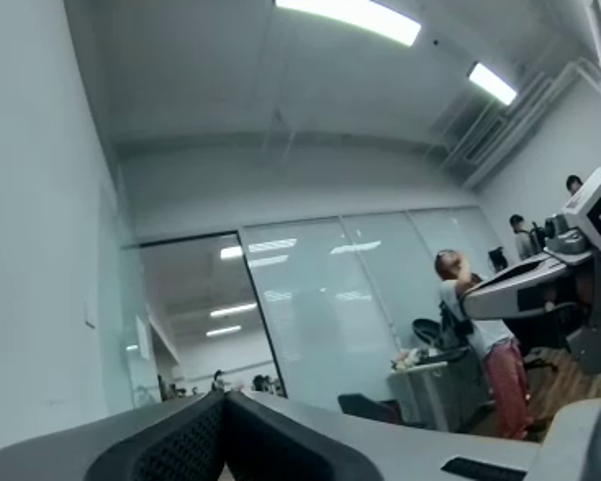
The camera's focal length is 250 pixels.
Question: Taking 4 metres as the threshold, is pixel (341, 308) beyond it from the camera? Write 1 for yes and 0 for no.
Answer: 0

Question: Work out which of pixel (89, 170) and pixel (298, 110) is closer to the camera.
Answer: Pixel (89, 170) is closest.

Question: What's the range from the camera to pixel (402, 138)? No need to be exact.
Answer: It's about 3.6 metres away.

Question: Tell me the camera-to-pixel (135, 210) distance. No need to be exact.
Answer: It's about 1.9 metres away.

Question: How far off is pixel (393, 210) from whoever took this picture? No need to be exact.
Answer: About 3.1 metres.

